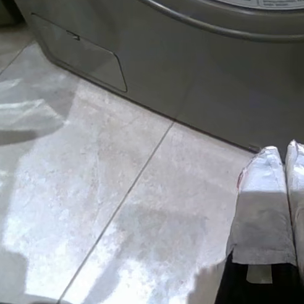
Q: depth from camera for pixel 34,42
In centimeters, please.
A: Approximately 90.1 cm.
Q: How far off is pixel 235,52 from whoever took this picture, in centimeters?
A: Its depth is about 51.6 cm.
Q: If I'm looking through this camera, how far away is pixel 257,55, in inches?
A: Somewhere near 19.7 in.
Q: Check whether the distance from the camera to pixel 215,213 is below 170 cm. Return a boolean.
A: True
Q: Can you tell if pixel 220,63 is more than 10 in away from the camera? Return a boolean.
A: True
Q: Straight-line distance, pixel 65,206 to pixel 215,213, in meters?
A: 0.259 m or so.
